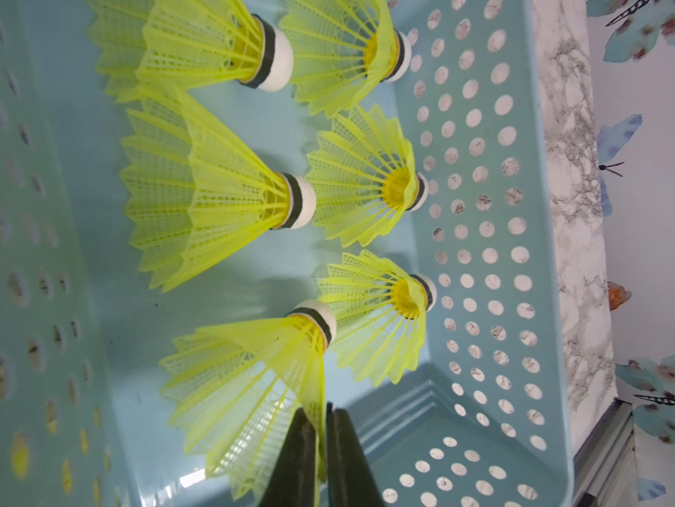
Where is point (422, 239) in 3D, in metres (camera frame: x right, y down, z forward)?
(0.060, -0.009, 0.207)

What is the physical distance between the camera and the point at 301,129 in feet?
0.53

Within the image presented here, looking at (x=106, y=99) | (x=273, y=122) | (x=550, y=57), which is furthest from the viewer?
(x=550, y=57)

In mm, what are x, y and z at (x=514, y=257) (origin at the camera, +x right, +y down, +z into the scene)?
(97, 2, 166)

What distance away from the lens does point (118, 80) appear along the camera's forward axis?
111mm

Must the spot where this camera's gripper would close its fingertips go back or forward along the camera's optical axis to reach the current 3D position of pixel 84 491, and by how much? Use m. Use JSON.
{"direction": "back", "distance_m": 0.017}

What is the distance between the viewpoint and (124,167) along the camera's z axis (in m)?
0.11

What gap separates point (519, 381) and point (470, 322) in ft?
0.13

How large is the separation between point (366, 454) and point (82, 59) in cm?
24.3

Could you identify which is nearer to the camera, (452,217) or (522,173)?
(522,173)

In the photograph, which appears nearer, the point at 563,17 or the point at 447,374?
the point at 447,374

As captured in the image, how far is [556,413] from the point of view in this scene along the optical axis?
163 mm

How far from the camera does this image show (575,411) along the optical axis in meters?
0.39

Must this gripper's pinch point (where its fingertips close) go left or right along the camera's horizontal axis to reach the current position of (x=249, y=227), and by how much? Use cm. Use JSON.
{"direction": "left", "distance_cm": 2.9}

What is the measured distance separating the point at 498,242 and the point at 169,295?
176 mm

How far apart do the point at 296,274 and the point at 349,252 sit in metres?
0.04

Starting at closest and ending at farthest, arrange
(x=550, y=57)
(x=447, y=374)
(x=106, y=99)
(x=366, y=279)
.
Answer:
(x=106, y=99), (x=366, y=279), (x=447, y=374), (x=550, y=57)

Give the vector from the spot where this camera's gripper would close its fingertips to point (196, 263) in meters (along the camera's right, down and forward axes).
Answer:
(-0.047, -0.048, 0.011)

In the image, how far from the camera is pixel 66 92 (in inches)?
4.08

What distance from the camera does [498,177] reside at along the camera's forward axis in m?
0.17

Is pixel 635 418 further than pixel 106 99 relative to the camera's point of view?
Yes

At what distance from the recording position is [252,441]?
124 mm

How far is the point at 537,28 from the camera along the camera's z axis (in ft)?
1.14

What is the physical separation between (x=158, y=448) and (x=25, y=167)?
4.43 inches

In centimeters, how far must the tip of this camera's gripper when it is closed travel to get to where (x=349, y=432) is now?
1.9

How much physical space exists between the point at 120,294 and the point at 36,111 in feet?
0.22

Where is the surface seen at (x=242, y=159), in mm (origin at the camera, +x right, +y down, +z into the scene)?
(-35, -32, 102)
